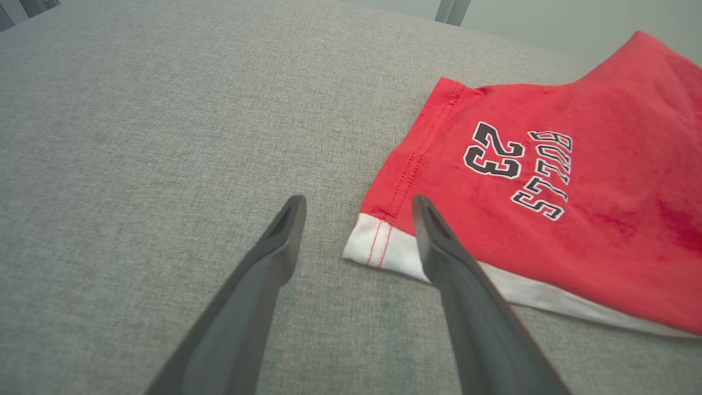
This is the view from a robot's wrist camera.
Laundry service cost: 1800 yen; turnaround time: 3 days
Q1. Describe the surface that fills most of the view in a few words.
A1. Flat, speckled grey, fabric-like surface

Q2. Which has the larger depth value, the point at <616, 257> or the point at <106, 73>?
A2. point at <106, 73>

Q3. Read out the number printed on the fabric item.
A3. 23

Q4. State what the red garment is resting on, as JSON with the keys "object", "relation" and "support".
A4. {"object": "red garment", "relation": "on", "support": "grey surface"}

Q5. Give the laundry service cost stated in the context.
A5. 1800 yen

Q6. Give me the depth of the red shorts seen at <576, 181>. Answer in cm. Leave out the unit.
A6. 15.5

